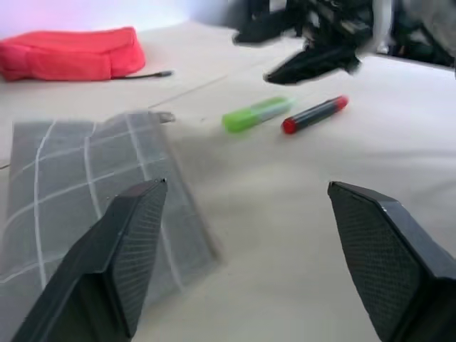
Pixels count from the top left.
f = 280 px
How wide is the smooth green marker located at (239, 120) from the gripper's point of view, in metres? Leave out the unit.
0.022
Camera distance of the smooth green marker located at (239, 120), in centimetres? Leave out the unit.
31.8
